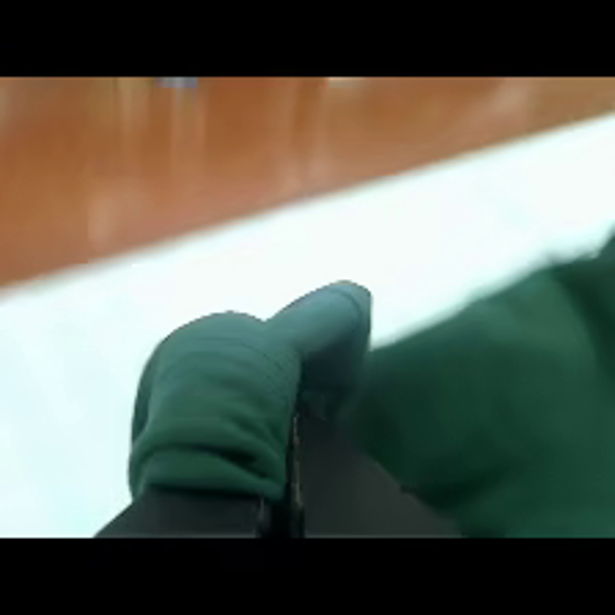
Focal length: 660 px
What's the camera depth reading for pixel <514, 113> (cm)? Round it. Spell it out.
One hundred twenty-three centimetres
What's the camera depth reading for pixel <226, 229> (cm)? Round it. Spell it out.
Ninety centimetres
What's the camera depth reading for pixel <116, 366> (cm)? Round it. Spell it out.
Seventy-two centimetres
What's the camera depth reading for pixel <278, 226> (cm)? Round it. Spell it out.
Ninety-two centimetres
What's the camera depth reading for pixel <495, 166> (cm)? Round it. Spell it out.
One hundred eleven centimetres
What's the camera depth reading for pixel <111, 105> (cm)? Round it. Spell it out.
One hundred four centimetres
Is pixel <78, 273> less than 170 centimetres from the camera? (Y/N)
Y
